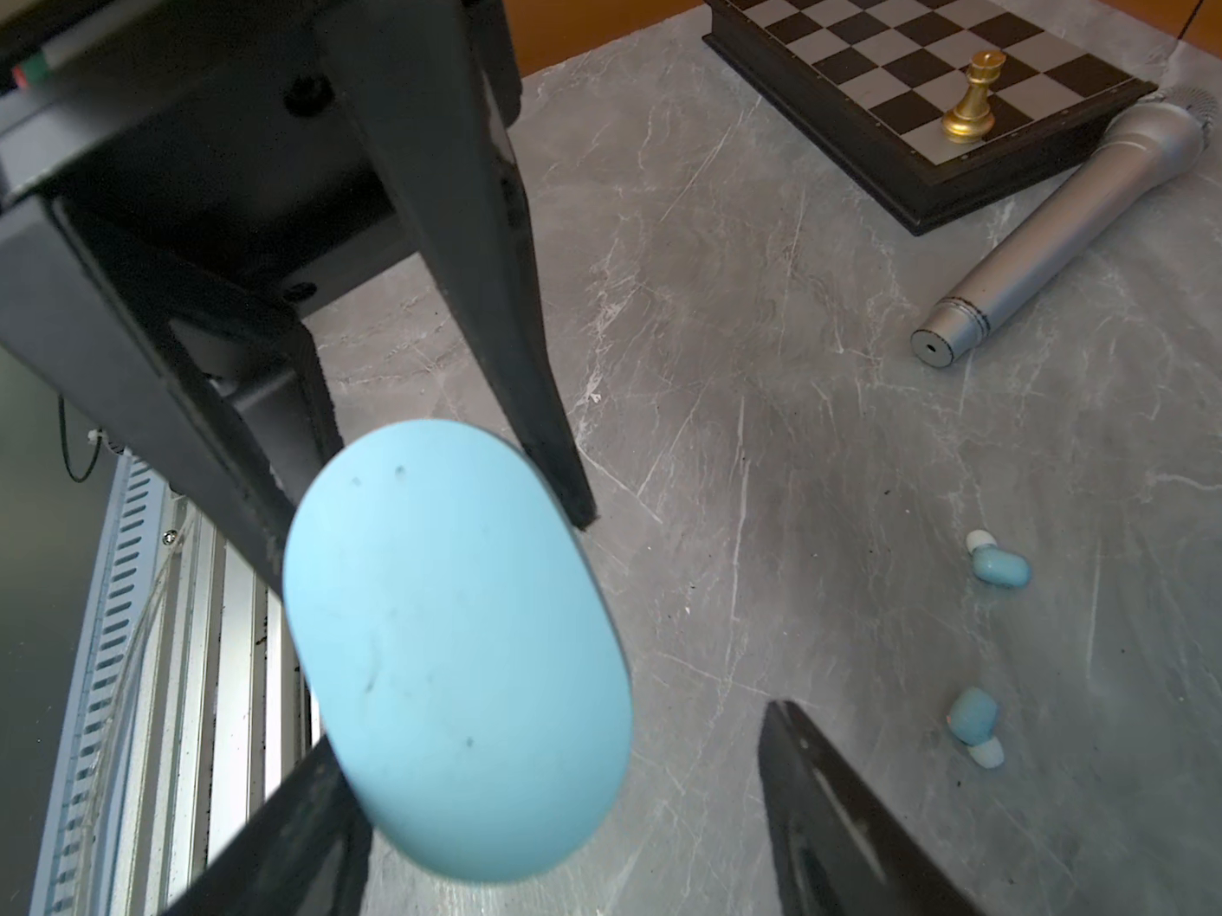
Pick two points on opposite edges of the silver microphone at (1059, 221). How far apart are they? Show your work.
Physical span ≈ 21.1 cm
Edges: (911, 347), (1191, 110)
Apparent span = √((1191 - 911)² + (347 - 110)²) = 367 px
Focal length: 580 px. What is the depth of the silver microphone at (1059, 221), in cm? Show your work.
Distance = focal length × physical span / apparent span = 580 × 21.1 / 367 = 33.3 cm
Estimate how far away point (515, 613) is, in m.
0.08
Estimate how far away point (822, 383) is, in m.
0.35
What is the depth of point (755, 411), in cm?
34.7
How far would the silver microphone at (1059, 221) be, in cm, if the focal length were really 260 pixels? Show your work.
Distance = focal length × physical span / apparent span = 260 × 21.1 / 367 = 14.9 cm
